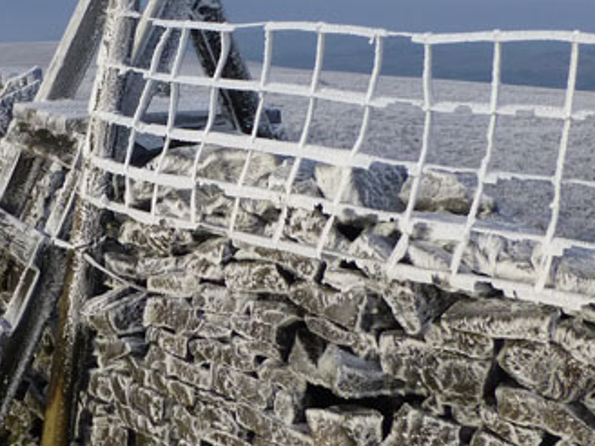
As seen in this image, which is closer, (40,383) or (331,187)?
(331,187)

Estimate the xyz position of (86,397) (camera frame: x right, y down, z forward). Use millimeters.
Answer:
(-1390, 1155, 5947)

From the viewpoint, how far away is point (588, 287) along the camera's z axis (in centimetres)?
406

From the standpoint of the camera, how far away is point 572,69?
13.3 feet

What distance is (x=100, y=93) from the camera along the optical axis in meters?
5.83

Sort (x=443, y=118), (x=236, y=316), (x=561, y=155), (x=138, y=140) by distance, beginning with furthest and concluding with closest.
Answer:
(x=443, y=118) → (x=138, y=140) → (x=236, y=316) → (x=561, y=155)

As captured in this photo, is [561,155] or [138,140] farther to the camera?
[138,140]

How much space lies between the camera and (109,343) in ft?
18.7

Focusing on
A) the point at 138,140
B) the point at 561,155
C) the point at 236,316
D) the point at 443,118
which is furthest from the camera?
the point at 443,118

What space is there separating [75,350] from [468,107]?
3.02 metres

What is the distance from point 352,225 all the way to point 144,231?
147cm

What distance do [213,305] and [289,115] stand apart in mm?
9818

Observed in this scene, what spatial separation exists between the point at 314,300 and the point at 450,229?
2.61ft

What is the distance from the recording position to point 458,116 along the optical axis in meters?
16.6

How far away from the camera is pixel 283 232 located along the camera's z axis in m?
4.92

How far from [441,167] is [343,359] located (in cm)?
108

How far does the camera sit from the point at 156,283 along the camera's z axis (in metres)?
5.52

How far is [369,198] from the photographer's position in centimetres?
485

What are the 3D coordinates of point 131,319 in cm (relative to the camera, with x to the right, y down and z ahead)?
(-103, 61, 564)

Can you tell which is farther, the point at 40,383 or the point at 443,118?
the point at 443,118

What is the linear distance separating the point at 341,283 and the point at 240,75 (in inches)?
102

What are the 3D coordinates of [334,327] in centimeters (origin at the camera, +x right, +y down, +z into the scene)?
(17, 52, 476)

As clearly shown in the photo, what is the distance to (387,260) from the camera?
4.54 m
